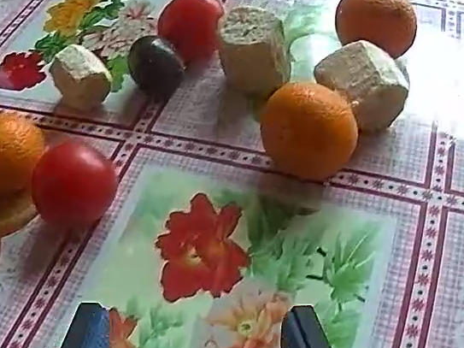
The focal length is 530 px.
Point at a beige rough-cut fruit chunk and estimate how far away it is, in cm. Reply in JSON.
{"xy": [360, 70], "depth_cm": 18.7}
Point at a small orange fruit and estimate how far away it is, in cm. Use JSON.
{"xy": [308, 124], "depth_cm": 17.4}
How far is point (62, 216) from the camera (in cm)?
18.8
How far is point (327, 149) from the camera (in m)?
0.175
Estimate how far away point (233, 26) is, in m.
0.204
